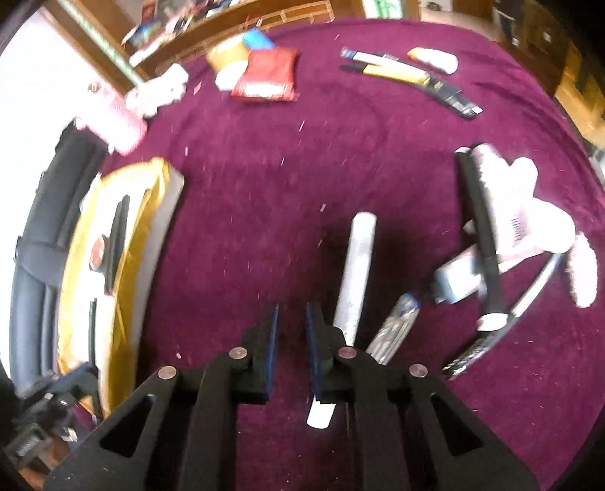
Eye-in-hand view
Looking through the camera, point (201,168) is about 24.4 centimetres away.
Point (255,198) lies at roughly 20.1 centimetres from the camera.
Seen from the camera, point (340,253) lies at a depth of 16.0 centimetres.
